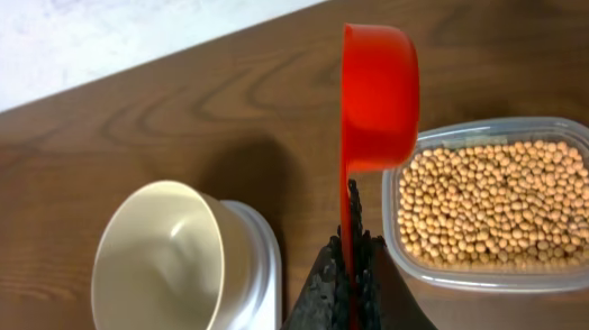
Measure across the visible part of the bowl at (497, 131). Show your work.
True size ≈ 12.2 cm
Edge pixels: (505, 118), (505, 292)
Size in the image = 292 - 118 = 174 px
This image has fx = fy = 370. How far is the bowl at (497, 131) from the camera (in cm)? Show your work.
Distance from the camera = focal length × true size / size in the image = 370 × 12.2 / 174 = 25.9 cm
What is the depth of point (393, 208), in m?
0.290
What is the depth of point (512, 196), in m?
0.267
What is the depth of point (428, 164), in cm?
29.7
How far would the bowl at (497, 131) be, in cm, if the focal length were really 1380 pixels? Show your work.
Distance from the camera = focal length × true size / size in the image = 1380 × 12.2 / 174 = 96.8 cm
